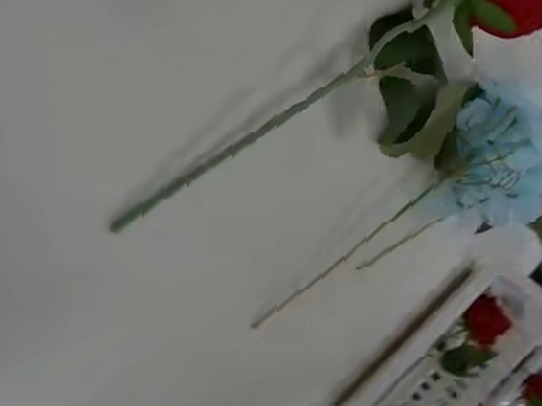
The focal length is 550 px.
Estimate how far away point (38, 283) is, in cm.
29.8
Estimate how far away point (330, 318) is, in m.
0.594
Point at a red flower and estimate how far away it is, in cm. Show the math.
Location: (487, 318)
Edges: (470, 337), (501, 306)
Size in the image = √((501 − 470)² + (337 − 306)²) = 44 px
Actual size ≈ 7.1 cm
Depth = focal length × actual size ÷ size in the image = 550 × 7.1 ÷ 44 = 88.8 cm
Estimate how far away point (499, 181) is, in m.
0.475
